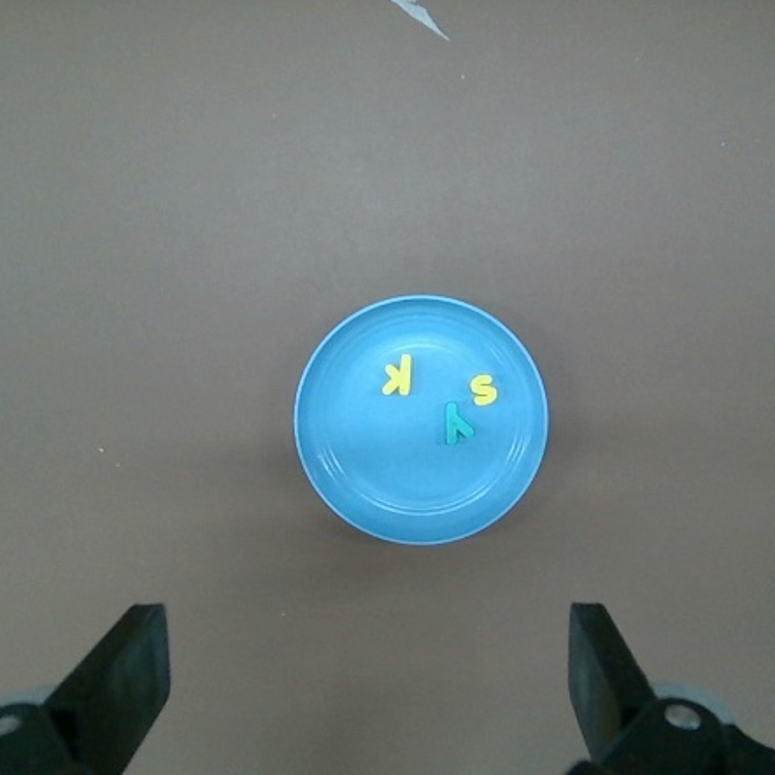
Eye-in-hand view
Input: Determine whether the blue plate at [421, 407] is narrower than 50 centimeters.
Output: Yep.
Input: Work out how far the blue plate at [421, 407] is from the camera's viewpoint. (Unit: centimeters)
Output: Somewhere near 54.6 centimeters.
